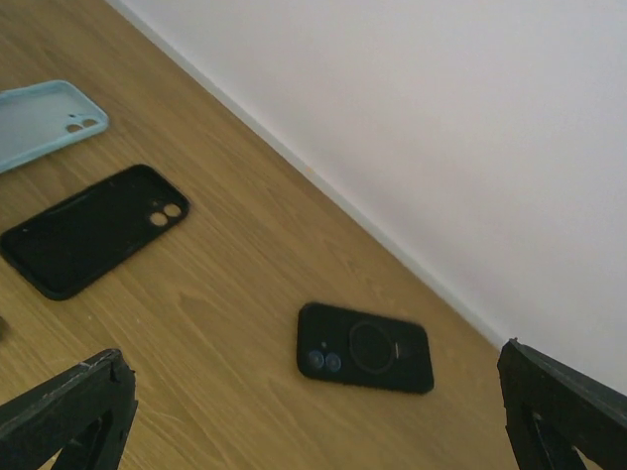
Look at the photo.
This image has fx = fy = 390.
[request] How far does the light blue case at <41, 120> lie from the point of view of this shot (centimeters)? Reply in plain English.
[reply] The camera sees the light blue case at <41, 120> at a depth of 38.5 cm.
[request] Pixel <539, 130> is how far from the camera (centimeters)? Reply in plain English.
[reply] Seen from the camera, pixel <539, 130> lies at a depth of 34.8 cm.
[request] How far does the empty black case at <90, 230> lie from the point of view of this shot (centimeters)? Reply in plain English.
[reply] Seen from the camera, the empty black case at <90, 230> lies at a depth of 34.5 cm.
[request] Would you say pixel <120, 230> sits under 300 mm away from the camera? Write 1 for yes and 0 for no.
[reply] 0
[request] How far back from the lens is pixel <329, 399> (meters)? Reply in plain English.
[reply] The camera sees pixel <329, 399> at a depth of 0.355 m.
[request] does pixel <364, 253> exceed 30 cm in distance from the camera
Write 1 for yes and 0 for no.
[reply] 1
